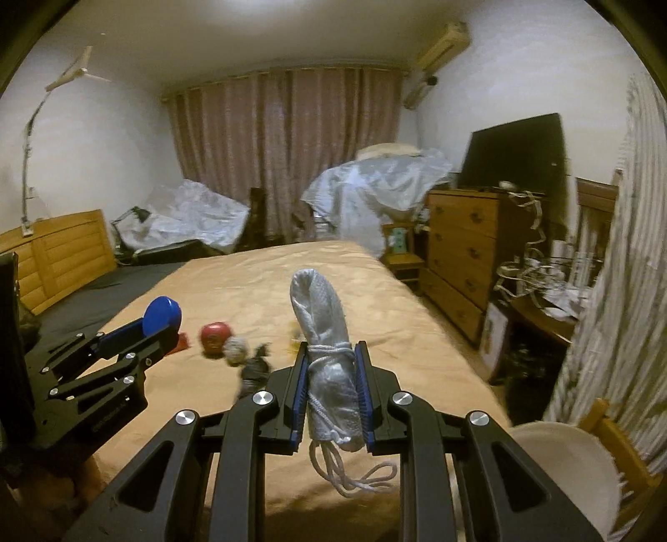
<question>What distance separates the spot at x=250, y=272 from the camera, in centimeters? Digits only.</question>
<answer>114.0</answer>
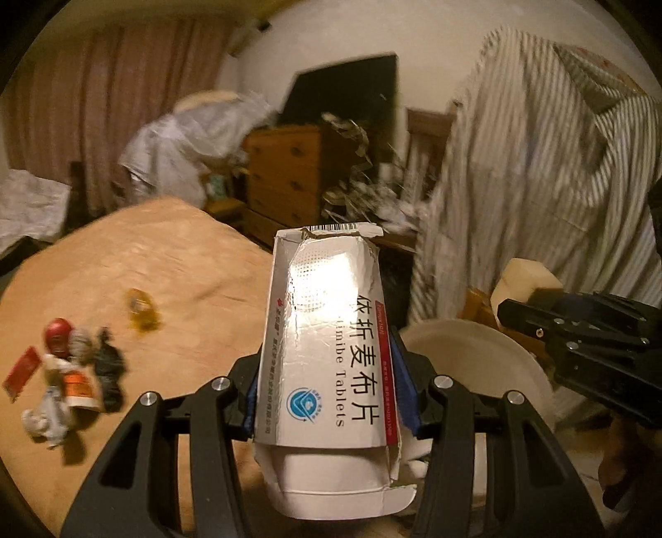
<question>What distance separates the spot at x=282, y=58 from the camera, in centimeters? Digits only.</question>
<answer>157.1</answer>
